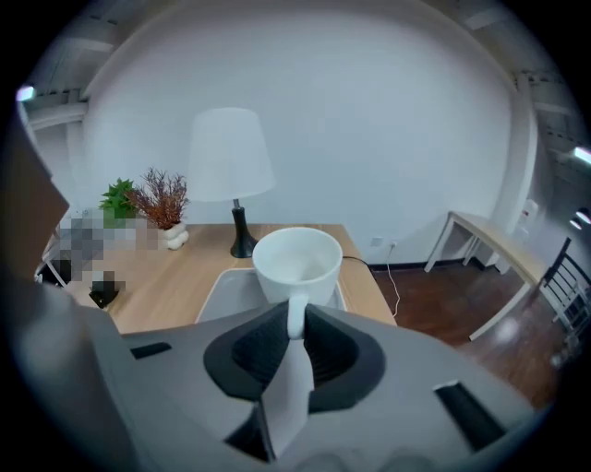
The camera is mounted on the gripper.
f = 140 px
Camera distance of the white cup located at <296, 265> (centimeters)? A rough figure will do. Around 14 centimeters
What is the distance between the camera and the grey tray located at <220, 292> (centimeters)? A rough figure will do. Around 20 centimeters
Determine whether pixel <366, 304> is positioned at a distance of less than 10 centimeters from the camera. No
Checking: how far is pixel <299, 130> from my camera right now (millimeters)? Around 708 millimeters
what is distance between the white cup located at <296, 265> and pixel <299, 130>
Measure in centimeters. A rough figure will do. Around 85 centimeters
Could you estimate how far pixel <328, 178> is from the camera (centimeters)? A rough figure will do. Around 84 centimeters
